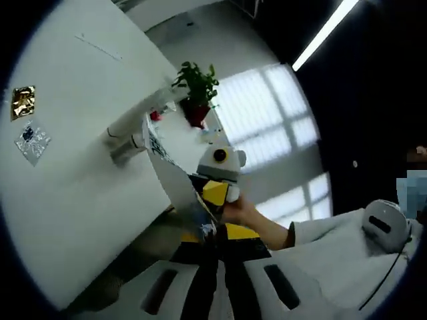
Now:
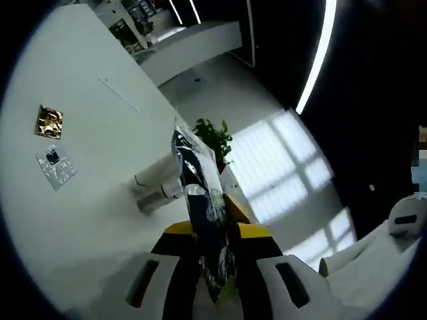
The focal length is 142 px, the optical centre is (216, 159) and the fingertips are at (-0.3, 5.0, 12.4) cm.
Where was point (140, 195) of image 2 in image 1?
[113, 146]
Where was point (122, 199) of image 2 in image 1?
[96, 153]
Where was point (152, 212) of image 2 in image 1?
[126, 162]
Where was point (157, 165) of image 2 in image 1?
[128, 115]
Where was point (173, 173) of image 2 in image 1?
[143, 122]
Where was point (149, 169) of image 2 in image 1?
[120, 120]
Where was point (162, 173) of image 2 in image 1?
[132, 122]
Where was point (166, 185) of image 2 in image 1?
[136, 135]
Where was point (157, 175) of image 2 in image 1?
[128, 125]
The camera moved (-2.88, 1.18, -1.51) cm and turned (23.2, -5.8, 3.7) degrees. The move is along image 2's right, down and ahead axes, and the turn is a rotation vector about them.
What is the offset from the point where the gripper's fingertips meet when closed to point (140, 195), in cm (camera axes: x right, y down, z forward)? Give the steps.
Same point in image 1: (113, 146)
Lens distortion: too large to triangulate
Depth: about 28.1 cm
Right of the camera: about -17.3 cm
Down from the camera: about 8.1 cm
From the fingertips = (right, down, depth) - fingertips = (-17.3, 8.1, 28.1) - (-0.3, 5.0, 12.4) = (-17.0, 3.1, 15.7) cm
Is that point where the fingertips would close? no
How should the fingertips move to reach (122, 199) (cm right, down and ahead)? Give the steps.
Same point in image 1: (96, 153)
Lens distortion: too large to triangulate
Depth: about 23.5 cm
Right of the camera: about -19.3 cm
Down from the camera: about 8.0 cm
From the fingertips = (right, down, depth) - fingertips = (-19.3, 8.0, 23.5) - (-0.3, 5.0, 12.4) = (-19.0, 3.0, 11.1) cm
Is that point where the fingertips would close? no
